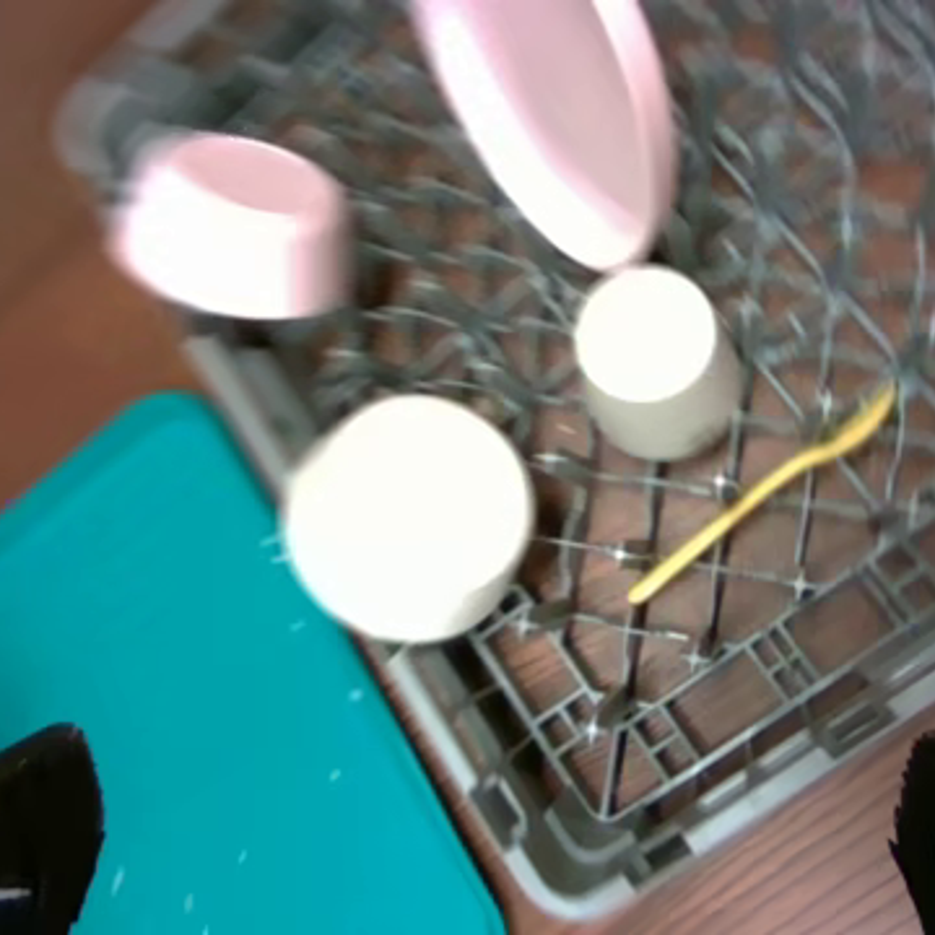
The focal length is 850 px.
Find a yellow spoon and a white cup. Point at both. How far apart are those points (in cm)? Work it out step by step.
Yellow spoon: pixel (863, 424), depth ≈ 39.7 cm
White cup: pixel (650, 346), depth ≈ 34.5 cm
Gap in the image plane ≈ 11.4 cm
Depth gap = 39.7 - 34.5 = 5.2 cm
Distance = √(gap in the image plane² + depth gap²) = √(11.4² + 5.2²) = 12.5 cm
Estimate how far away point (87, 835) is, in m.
0.095
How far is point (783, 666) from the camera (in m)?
0.411
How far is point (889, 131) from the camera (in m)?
0.422
